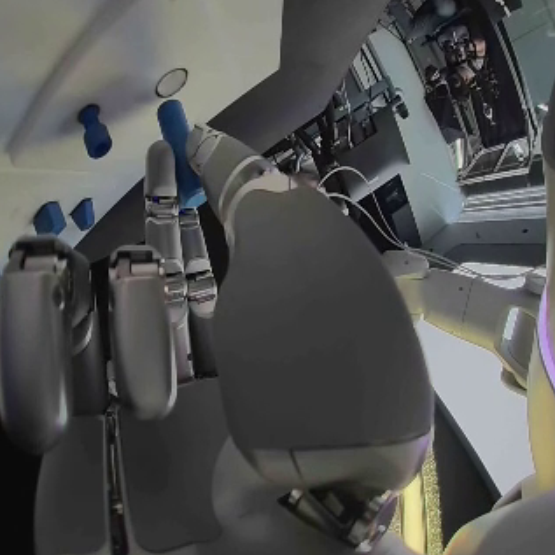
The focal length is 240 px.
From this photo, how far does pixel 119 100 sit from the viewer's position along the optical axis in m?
0.088

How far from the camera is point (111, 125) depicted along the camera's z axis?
100 mm

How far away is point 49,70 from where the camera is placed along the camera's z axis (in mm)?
47

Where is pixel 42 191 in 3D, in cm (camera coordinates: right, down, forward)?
(-14.5, -3.9, 9.5)

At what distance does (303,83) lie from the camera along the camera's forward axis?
282 mm

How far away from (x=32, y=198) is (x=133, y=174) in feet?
0.338

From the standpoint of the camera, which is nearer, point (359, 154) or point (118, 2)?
point (118, 2)

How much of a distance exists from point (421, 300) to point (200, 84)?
0.443 meters

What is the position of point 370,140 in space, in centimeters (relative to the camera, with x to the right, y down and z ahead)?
(58.0, -63.1, 128.0)

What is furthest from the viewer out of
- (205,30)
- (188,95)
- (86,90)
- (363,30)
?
(363,30)

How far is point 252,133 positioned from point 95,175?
0.918 ft

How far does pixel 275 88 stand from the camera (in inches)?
9.56

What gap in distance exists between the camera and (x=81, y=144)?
92 mm

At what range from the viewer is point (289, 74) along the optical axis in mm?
228

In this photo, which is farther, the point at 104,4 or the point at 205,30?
the point at 205,30

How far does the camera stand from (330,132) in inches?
26.35

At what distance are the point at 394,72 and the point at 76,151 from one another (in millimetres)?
3142

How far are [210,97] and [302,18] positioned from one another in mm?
91

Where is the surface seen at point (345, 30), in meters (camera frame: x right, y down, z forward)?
(0.085, -0.208, 0.196)

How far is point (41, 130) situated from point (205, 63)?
10.1cm

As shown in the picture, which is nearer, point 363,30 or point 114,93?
point 114,93

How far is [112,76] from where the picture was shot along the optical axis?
71 mm

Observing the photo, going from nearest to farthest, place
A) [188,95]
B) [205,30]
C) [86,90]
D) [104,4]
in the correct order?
[104,4], [86,90], [205,30], [188,95]
